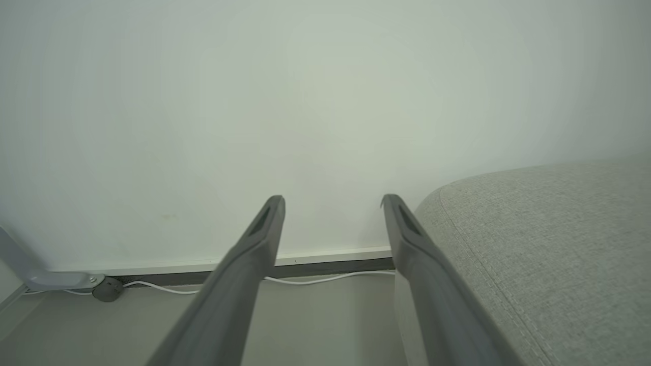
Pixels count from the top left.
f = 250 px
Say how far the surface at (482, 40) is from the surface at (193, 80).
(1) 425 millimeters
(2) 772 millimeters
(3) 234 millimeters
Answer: 1
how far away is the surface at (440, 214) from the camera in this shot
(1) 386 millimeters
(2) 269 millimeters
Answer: 2
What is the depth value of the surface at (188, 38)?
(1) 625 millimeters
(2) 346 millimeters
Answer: 2
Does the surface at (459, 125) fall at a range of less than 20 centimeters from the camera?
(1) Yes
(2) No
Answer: 2
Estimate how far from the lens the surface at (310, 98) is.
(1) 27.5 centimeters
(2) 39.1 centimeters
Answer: 2
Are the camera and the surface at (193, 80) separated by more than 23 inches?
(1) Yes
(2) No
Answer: 2
